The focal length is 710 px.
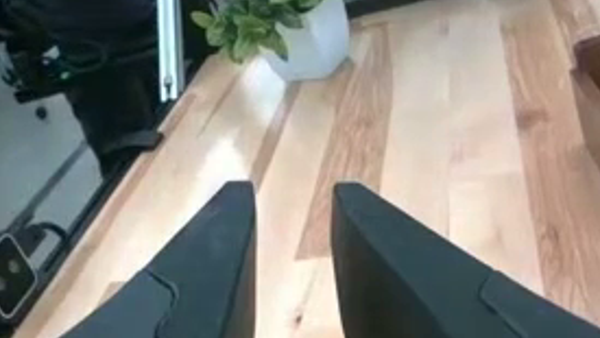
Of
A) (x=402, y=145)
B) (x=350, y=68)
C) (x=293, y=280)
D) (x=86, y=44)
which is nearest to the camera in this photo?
(x=293, y=280)

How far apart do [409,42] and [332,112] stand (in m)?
0.12

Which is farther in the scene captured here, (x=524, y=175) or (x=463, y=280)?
(x=524, y=175)

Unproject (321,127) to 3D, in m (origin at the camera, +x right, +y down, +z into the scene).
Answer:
(0.016, -0.034, 0.566)

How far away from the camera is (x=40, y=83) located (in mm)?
892

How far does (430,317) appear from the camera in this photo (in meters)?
0.07

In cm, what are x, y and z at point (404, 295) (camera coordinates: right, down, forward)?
(1.1, 1.3, 7.8)

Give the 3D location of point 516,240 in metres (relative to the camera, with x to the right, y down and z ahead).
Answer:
(0.110, 0.036, 0.386)

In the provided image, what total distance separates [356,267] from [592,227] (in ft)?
1.03

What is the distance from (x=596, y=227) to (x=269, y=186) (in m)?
0.22

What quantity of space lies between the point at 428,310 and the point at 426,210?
0.36 meters

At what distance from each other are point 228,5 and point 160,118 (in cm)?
14.1

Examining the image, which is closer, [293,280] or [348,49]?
[293,280]

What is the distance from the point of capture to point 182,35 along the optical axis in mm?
762

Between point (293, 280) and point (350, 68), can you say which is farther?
point (350, 68)

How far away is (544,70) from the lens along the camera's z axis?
52.8 centimetres

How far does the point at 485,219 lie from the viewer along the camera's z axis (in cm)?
40.7

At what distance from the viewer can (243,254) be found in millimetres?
82

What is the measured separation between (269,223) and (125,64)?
0.46 metres

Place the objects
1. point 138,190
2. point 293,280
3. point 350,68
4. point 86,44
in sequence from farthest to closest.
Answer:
point 86,44 > point 350,68 > point 138,190 > point 293,280

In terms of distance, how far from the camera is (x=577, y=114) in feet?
1.54

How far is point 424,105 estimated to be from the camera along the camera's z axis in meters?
0.54

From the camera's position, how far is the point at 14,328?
0.46 metres
